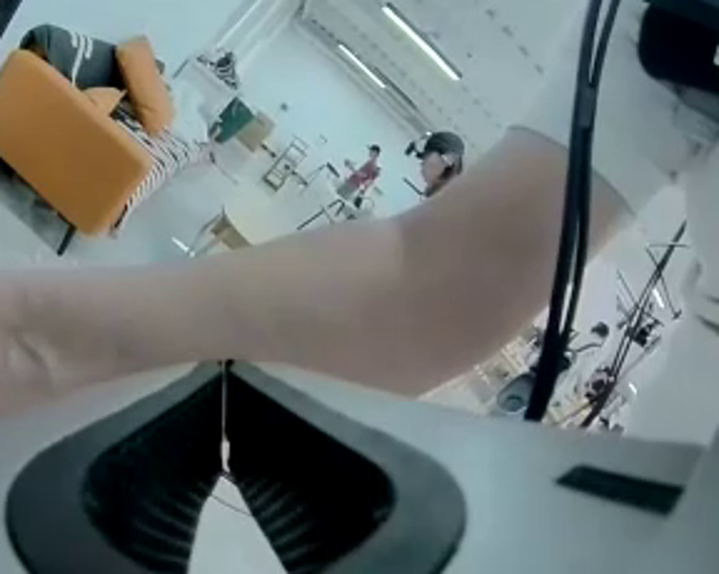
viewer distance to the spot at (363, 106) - 3.537 m
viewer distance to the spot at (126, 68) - 1.313 m
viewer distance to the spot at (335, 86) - 3.410 m
